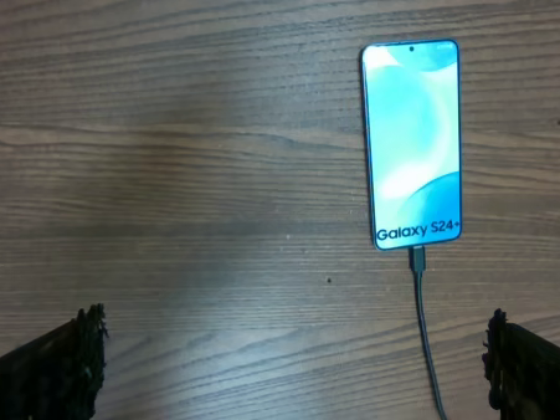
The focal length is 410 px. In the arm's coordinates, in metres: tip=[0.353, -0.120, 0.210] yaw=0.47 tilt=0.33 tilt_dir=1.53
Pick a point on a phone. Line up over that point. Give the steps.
Phone: at (410, 67)
Spot straight below the gripper: (250, 192)
Error right in the image ≈ 0.117 m
Error up in the image ≈ 0.094 m
Image right, in the arm's axes = (cos(yaw), sin(yaw)) = (cos(0.47), sin(0.47)) = (0.892, 0.453)
Image up, in the arm's axes = (-sin(yaw), cos(yaw)) = (-0.453, 0.892)
Move = error right × image right + error up × image up = 0.117 × (0.892, 0.453) + 0.094 × (-0.453, 0.892) = (0.062, 0.137) m
Goal = tip + move = (0.353, -0.120) + (0.062, 0.137) = (0.415, 0.017) m
Distance to move = √(0.062² + 0.137²) = 0.150 m
Already lined up (within 0.02 m)? 0.150 ≥ 0.02, so no
